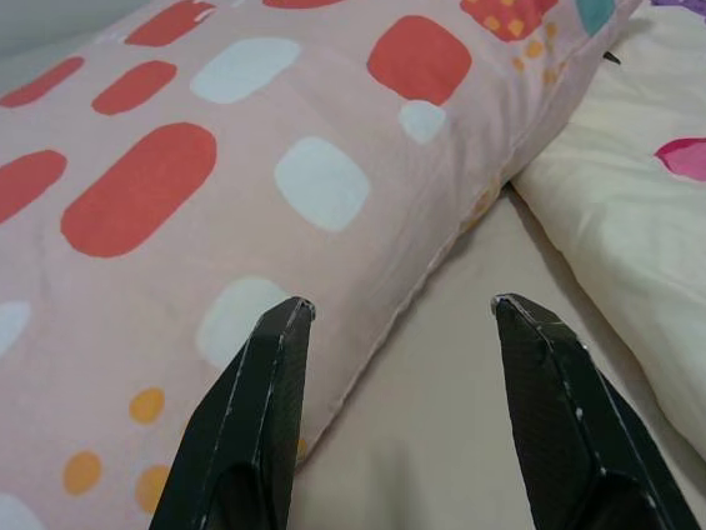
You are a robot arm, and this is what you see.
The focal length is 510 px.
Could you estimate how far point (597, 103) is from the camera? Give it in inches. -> around 15.0 in
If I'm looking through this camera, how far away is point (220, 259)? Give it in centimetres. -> around 20.6 cm
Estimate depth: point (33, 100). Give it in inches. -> around 11.9 in
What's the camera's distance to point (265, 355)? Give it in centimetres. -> around 8.4 cm
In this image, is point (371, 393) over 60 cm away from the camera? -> no
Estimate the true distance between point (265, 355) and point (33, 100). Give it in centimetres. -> around 30.1 cm
